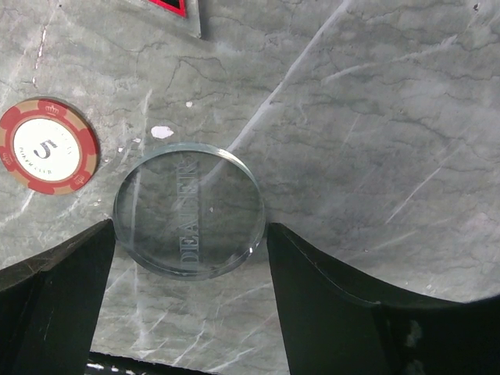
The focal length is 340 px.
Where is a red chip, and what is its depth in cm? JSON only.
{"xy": [45, 134], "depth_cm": 13.2}
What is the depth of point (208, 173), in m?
0.14
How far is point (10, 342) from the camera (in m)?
0.07
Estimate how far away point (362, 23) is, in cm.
11.6
